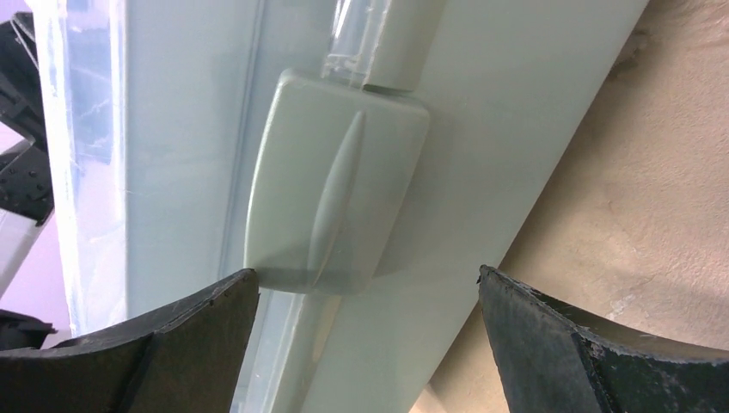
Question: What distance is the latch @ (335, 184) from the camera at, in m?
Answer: 0.133

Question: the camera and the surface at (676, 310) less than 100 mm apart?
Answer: Nope.

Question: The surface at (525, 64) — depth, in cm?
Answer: 14.3

